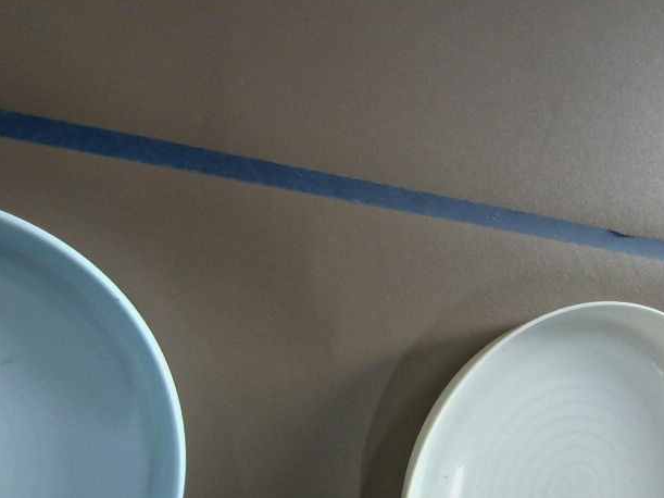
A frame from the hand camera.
how far away is the point at (536,331) from the camera in this shot
Measure in centimetres. Format: JSON
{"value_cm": 20.9}
Estimate how far the point at (490,221) lies from the point at (450,188) in the physical scene. Measure in centimetres. Format: JSON
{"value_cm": 2.3}
Am I right that the point at (450,188) is closer to the camera than the point at (45,375), or not? Format: JSON
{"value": false}
How far from the camera would you say the point at (541,377) is in centimetres? Format: JSON
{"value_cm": 21.6}
What is the distance between the point at (605,347) and the point at (383,276), measured point to point in centimetres? Format: JSON
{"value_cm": 10.3}
What's the camera depth reading for the point at (383,276) in centimetres? Format: JSON
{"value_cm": 20.8}
Compute the depth of the point at (605,347) in camera coordinates. Measure in centimetres. Format: JSON
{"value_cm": 22.1}
